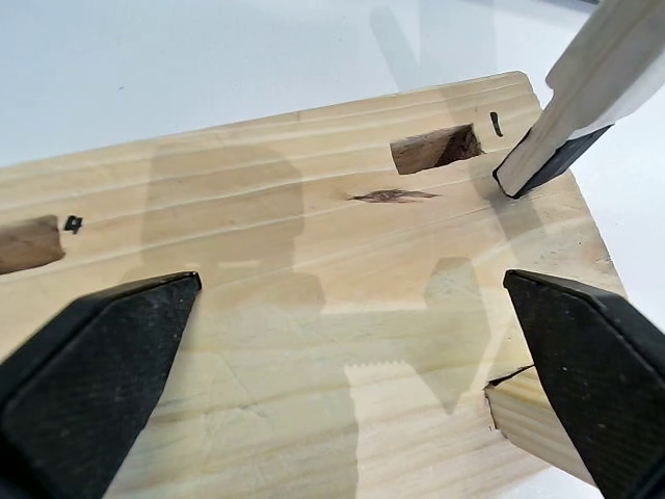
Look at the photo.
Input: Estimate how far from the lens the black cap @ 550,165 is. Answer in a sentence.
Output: The distance from the camera to the black cap @ 550,165 is 9.7 cm.
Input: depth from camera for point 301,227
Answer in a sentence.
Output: Point 301,227 appears at a camera distance of 11.0 cm.
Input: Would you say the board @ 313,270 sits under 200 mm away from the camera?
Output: Yep.
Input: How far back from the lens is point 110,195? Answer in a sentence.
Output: The camera is separated from point 110,195 by 10.5 cm.
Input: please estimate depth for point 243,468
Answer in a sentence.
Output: Seen from the camera, point 243,468 lies at a depth of 9.0 cm.
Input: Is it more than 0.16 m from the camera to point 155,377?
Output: Nope.
